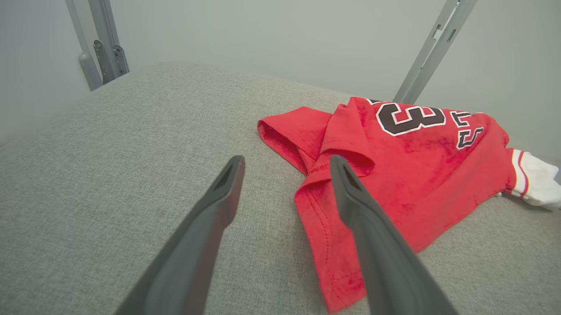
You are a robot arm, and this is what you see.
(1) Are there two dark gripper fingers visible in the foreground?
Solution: Yes, there are two.
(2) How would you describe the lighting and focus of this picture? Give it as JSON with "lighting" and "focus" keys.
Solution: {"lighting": "bright and fairly even", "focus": "the scene is mostly clear, while the nearby gripper fingers look soft"}
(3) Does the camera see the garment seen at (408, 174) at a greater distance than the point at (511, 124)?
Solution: No
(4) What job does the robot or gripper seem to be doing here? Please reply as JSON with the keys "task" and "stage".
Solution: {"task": "probably handling or folding clothing", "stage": "nothing is held between the fingers yet"}
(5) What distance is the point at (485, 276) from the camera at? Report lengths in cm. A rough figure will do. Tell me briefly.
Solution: Estimated at 17 cm.
